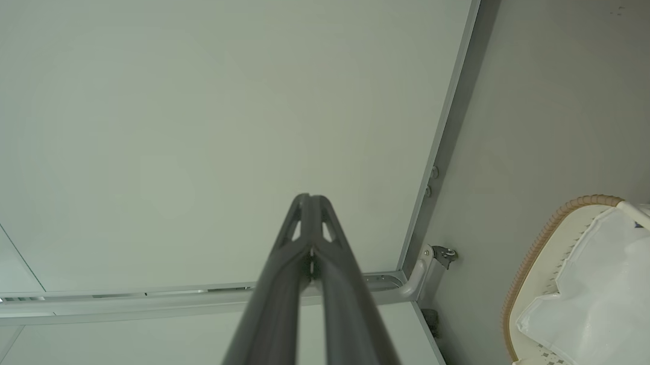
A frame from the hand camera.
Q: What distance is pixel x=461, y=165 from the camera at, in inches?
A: 31.5 in from the camera.
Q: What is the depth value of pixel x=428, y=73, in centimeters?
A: It's roughly 68.1 cm from the lens.
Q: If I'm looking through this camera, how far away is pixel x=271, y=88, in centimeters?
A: 64.3 cm.
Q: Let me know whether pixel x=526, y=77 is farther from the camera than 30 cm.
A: Yes
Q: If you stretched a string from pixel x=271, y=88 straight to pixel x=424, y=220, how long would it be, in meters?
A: Best guess: 0.645 m.
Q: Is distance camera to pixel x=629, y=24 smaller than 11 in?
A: No
